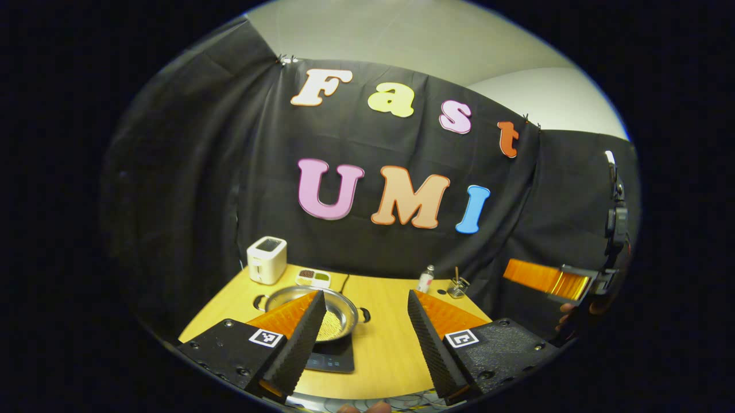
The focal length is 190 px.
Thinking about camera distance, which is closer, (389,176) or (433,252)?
(389,176)

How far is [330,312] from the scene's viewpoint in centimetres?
49.5

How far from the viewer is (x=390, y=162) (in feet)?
2.50

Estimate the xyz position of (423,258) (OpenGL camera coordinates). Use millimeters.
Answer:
(291, -284, -894)

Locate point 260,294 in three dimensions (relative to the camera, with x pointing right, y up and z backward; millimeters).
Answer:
(-409, -367, -548)

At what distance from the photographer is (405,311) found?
24.57 inches

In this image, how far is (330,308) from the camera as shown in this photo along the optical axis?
0.51 metres

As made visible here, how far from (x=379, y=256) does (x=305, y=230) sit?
15.16 inches

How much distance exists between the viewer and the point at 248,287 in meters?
0.56

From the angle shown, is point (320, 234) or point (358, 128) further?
point (320, 234)

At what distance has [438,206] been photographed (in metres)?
0.81

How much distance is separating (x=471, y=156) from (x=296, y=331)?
95.4 centimetres

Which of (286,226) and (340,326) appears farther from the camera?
(286,226)

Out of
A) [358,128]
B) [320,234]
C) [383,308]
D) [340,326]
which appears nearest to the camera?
[340,326]

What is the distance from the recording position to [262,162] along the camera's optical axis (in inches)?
28.96

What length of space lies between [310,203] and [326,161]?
0.741 feet

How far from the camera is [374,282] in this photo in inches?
32.72

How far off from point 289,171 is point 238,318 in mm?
709

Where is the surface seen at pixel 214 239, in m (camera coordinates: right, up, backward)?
(-0.731, -0.158, -0.641)

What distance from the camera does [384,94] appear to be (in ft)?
2.23

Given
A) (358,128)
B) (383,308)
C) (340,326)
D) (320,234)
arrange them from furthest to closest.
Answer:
(320,234) > (358,128) > (383,308) > (340,326)

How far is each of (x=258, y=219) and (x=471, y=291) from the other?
1.27 meters

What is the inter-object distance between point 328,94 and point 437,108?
51.6 cm
